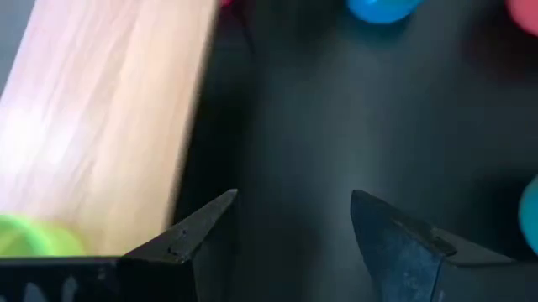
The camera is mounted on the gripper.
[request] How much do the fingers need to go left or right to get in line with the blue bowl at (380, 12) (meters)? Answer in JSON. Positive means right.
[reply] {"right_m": 0.140}
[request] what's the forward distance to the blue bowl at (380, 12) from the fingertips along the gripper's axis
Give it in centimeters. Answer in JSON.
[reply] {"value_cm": 32.3}
